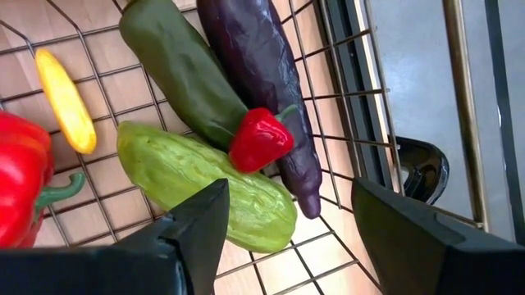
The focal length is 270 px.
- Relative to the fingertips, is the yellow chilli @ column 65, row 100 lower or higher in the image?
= higher
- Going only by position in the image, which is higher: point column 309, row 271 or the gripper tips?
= the gripper tips
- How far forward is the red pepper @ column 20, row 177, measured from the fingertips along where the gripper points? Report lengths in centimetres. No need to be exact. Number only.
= 1
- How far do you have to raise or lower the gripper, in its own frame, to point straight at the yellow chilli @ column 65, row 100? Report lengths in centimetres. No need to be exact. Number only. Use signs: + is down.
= -3
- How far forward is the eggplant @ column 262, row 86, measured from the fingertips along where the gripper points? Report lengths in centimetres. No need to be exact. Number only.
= 6
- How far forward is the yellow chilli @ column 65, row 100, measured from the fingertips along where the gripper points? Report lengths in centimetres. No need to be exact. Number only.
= 6
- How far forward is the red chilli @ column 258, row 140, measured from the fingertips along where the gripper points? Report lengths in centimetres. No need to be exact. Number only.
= 4
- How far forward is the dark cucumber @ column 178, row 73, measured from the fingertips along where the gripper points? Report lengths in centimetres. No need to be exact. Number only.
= 6
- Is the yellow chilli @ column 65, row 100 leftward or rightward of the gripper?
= left
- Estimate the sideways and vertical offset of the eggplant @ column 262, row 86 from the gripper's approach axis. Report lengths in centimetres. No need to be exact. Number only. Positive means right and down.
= [-1, -3]
